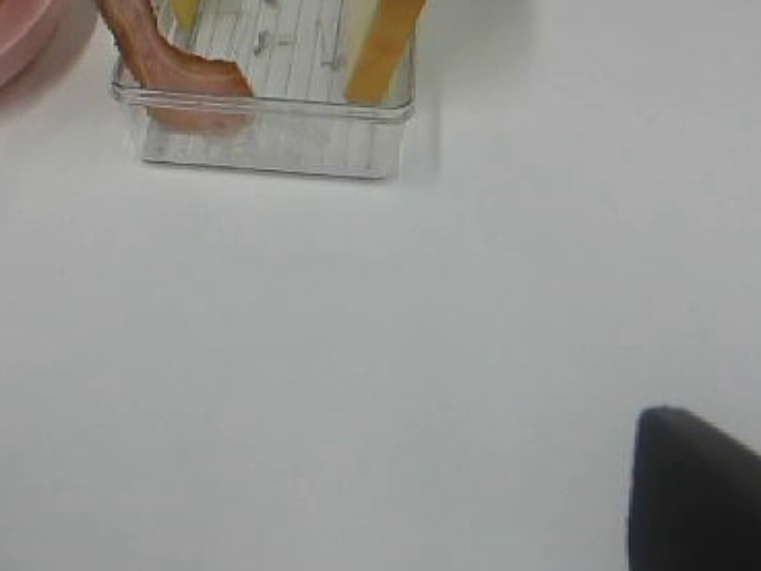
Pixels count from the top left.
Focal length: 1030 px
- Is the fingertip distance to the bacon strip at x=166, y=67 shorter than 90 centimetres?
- Yes
